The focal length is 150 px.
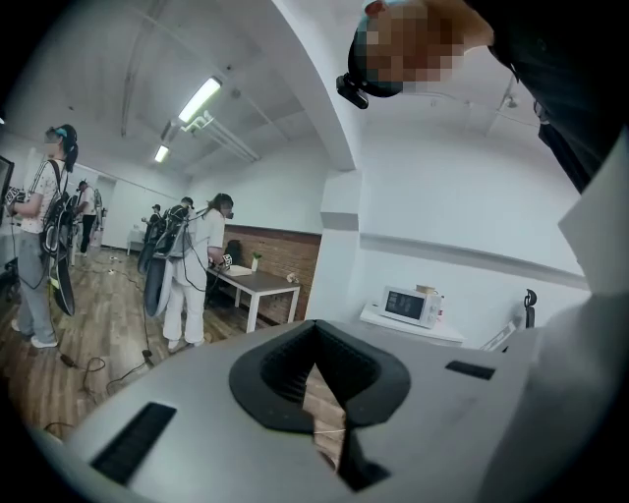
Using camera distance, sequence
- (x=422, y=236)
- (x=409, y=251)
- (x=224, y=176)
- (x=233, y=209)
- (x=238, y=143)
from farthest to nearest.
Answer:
1. (x=224, y=176)
2. (x=233, y=209)
3. (x=238, y=143)
4. (x=409, y=251)
5. (x=422, y=236)

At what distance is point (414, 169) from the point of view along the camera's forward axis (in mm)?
1334

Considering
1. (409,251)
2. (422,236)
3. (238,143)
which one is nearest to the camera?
(422,236)

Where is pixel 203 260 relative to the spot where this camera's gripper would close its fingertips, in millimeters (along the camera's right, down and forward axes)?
(-882, 36, 918)

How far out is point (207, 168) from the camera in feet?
12.416

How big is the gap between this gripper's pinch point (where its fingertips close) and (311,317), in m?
1.644

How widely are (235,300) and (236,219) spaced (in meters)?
1.491

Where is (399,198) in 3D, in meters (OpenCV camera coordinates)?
(0.896, -0.529, 1.375)

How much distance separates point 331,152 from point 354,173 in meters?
0.338

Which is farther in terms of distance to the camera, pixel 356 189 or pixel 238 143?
pixel 238 143

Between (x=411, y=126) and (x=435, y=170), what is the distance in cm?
76.8

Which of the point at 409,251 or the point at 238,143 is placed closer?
the point at 409,251

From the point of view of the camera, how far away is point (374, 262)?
1.549 meters

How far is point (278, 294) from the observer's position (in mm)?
2077

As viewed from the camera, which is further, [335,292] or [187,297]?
[335,292]

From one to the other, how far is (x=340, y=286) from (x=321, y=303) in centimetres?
28.3

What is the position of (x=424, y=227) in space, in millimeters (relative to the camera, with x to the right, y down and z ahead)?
(1079, -217, 1244)

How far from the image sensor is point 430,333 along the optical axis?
30.83 inches

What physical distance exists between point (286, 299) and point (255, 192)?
1924 mm

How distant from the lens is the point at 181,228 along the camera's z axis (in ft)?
2.917

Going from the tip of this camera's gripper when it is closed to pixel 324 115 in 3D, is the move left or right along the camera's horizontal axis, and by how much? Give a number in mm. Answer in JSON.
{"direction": "right", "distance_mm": 77}

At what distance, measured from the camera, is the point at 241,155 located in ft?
8.161

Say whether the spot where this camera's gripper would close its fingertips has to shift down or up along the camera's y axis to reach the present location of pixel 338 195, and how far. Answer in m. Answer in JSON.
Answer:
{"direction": "up", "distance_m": 0.633}

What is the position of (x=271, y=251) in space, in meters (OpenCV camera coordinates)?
(-0.642, 0.021, 2.237)

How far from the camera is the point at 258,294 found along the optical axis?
4.079 feet

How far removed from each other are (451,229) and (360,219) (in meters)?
0.928

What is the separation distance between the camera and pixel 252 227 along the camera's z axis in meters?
2.397
